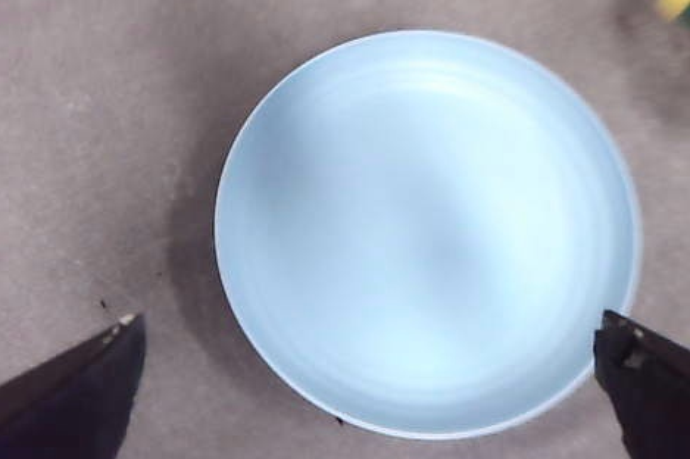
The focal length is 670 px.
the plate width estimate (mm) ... 202
